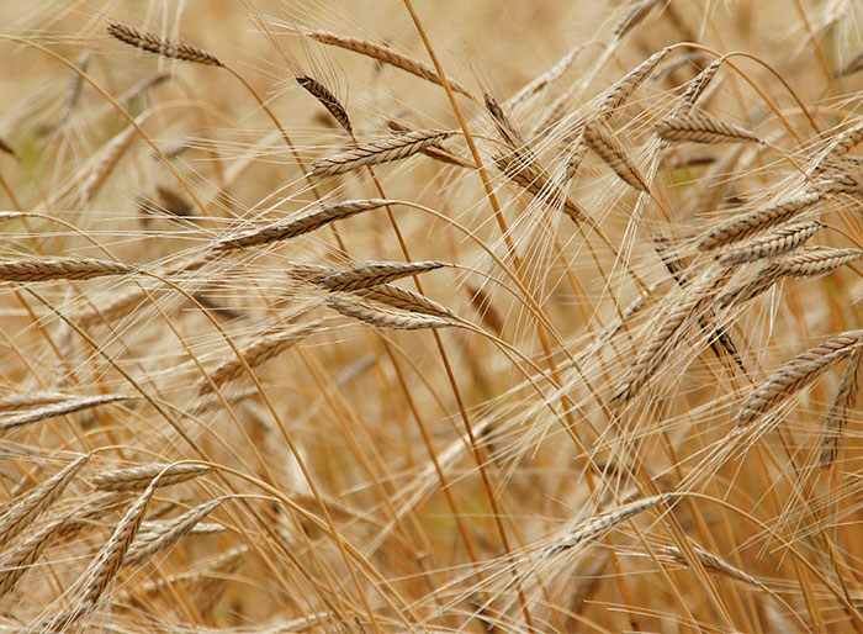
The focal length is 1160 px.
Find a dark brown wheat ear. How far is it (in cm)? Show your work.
Position in the image: (327, 101)
Edge pixels: (303, 75), (353, 132)
Apparent size = √((353 − 303)² + (132 − 75)²) = 76 px
True size ≈ 3.7 cm
Distance = focal length × true size ÷ apparent size = 1160 × 3.7 ÷ 76 = 56.5 cm
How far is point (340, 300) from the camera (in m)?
0.521
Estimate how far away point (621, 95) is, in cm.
54.5
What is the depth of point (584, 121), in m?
0.554
